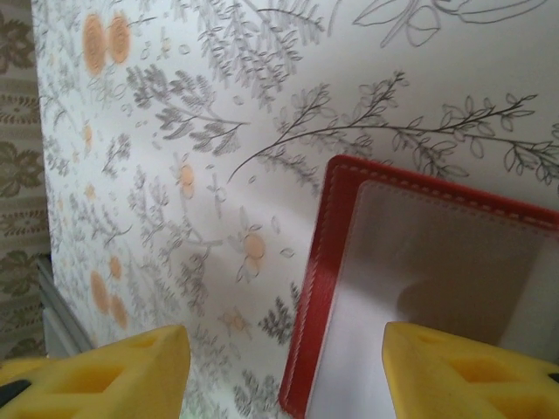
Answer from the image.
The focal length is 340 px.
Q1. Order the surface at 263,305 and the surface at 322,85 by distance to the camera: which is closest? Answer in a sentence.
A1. The surface at 322,85 is nearer the lens.

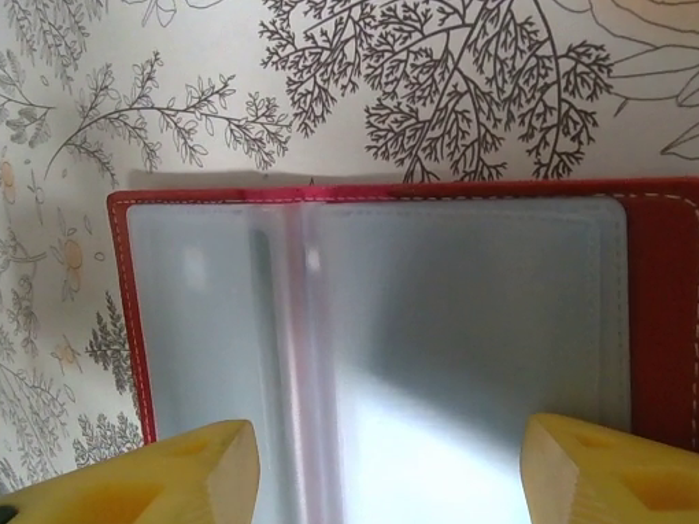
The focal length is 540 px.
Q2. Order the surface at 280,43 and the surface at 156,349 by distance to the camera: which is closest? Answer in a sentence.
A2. The surface at 280,43 is nearer the lens.

